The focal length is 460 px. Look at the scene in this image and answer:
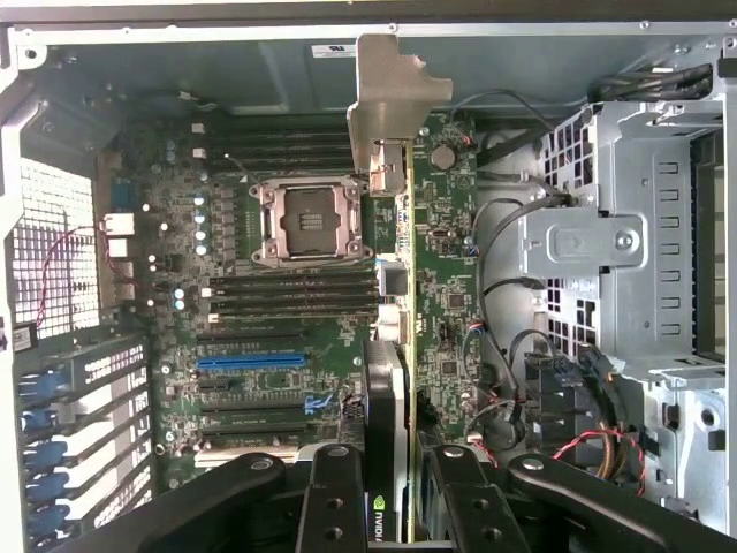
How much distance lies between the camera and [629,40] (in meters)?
0.262

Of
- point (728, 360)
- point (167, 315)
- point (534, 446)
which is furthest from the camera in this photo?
point (167, 315)

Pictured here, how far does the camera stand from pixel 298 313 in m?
0.387

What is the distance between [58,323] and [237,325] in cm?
13.1

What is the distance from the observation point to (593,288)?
0.324m

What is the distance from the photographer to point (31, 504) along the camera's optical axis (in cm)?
26.7

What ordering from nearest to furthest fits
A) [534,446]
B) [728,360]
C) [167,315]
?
[728,360] < [534,446] < [167,315]

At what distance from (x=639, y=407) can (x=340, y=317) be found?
23.5 centimetres

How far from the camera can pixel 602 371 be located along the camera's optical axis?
0.997 ft

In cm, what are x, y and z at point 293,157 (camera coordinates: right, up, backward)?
(-6.3, 10.5, -38.3)

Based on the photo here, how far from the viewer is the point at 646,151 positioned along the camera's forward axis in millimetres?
313

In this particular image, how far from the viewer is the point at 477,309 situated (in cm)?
39.5

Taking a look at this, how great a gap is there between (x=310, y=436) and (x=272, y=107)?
0.919 ft

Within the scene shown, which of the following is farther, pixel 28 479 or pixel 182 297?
pixel 182 297

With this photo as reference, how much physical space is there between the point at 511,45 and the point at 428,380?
26.3 centimetres

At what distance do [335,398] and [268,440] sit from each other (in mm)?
69

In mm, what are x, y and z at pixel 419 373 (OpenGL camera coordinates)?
(45, -80, -395)

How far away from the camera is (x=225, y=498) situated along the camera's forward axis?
8.6 cm

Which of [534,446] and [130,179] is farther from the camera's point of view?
[130,179]

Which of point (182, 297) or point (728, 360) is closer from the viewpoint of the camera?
point (728, 360)

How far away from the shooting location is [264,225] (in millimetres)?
378

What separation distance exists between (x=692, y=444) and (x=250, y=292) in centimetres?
34.2

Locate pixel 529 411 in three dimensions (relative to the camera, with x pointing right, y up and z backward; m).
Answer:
(0.125, -0.100, -0.349)
